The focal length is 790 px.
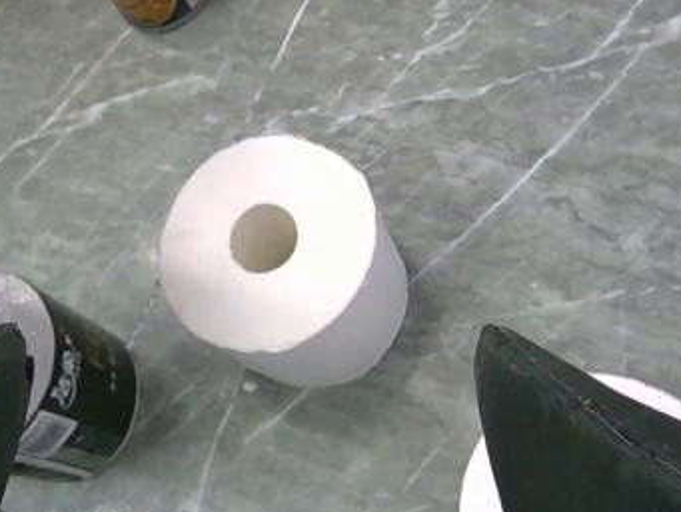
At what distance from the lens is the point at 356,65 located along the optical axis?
518mm

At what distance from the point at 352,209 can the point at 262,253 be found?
5.1cm

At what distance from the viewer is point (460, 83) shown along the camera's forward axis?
49.8 cm

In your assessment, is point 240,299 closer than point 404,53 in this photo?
Yes

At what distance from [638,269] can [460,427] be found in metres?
0.129

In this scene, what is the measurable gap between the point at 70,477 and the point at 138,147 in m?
0.222

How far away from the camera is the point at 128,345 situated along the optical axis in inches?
19.15

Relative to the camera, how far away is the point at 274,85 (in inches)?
20.71

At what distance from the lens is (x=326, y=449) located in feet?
1.446

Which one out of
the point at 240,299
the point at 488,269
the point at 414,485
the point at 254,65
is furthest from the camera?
the point at 254,65

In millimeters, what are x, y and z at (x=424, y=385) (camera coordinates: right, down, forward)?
(46, 71, 441)

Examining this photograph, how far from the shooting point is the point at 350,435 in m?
0.440

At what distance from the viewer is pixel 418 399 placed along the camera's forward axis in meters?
0.440

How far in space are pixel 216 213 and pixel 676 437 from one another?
314mm

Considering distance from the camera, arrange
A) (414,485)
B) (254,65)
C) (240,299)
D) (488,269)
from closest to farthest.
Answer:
(240,299), (414,485), (488,269), (254,65)

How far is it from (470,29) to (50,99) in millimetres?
303

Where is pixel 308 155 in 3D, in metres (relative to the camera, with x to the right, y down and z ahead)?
(-0.016, -0.050, 0.386)

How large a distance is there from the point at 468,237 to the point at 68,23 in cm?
34.9

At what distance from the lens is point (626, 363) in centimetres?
42.4

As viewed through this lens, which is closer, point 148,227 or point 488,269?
point 488,269

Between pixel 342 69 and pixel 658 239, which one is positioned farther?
pixel 342 69

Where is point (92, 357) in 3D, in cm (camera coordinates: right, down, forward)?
(-13.6, 5.5, 42.2)

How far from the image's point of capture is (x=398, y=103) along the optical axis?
0.502 meters
